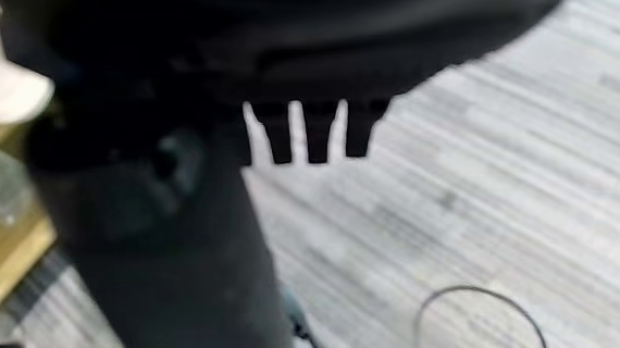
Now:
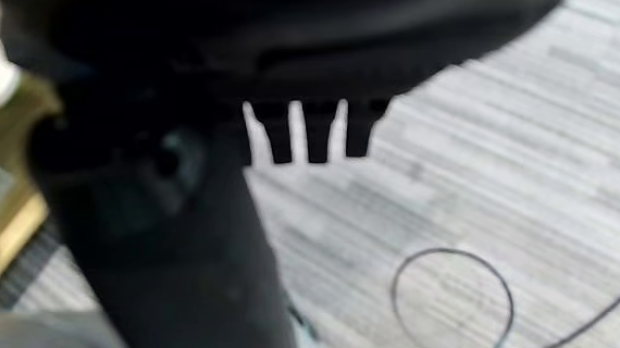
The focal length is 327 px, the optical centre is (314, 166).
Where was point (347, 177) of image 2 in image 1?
[374, 200]
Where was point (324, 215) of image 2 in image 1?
[348, 239]
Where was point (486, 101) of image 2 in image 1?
[529, 130]
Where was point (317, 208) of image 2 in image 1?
[340, 230]
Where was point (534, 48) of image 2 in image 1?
[584, 75]
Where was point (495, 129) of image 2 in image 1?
[537, 161]
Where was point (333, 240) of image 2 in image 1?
[356, 266]
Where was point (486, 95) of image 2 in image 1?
[529, 123]
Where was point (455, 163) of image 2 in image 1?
[491, 194]
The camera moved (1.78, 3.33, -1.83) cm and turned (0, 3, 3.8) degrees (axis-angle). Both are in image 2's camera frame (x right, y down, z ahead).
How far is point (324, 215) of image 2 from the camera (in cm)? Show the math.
In image 1: (348, 239)
Lens distortion: small
Without the rotation = (348, 239) rotated by (0, -3, -3.8) degrees = (336, 237)
Parallax in y = 237 - 215 = 22 px
Pixels from centre = 237 - 166 = 71 px
Depth = (focal length * move down - pixels from centre * move ahead) / parallax = (327 * 3.33 - 71 * (-1.83)) / 22 = (1088.91 - (-129.93)) / 22 = 1218.84 / 22 = 55.4 cm
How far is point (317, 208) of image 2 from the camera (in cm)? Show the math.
In image 1: (340, 230)
Lens distortion: small
Without the rotation = (340, 230) rotated by (0, -3, -3.8) degrees = (327, 229)
Parallax in y = 229 - 208 = 21 px
Pixels from centre = 229 - 166 = 63 px
Depth = (focal length * move down - pixels from centre * move ahead) / parallax = (327 * 3.33 - 63 * (-1.83)) / 21 = (1088.91 - (-115.29)) / 21 = 1204.2 / 21 = 57.3 cm
